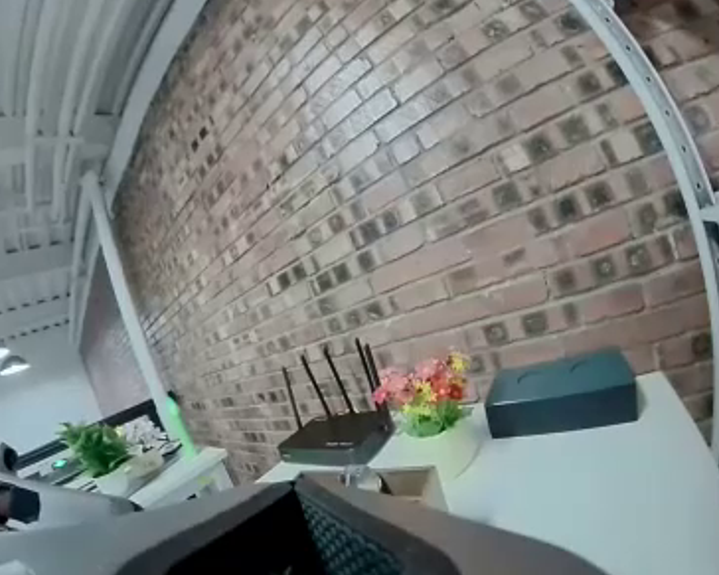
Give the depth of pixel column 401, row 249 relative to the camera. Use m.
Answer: ~0.676 metres
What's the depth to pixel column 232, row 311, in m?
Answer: ~1.047 metres
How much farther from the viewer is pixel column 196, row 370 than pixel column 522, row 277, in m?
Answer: ~0.751 metres
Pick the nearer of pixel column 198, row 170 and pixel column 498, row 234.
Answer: pixel column 498, row 234
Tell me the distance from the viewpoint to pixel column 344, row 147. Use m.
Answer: ~0.704 metres
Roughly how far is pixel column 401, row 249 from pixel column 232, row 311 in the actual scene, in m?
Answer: ~0.700 metres
